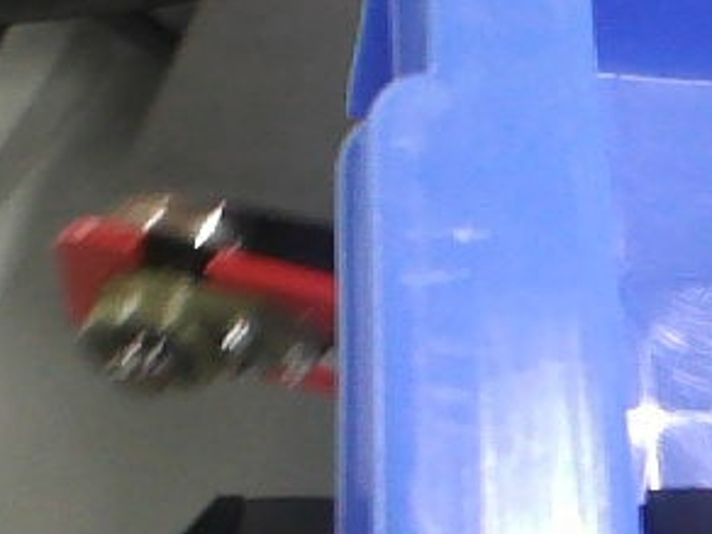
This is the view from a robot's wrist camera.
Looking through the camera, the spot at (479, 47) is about 10.4 cm away.
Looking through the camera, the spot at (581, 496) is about 8.7 cm away.
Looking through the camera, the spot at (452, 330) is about 9.2 cm away.
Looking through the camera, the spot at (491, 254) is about 9.5 cm away.
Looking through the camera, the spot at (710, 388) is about 29.9 cm away.
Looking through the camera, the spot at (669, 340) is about 32.1 cm away.
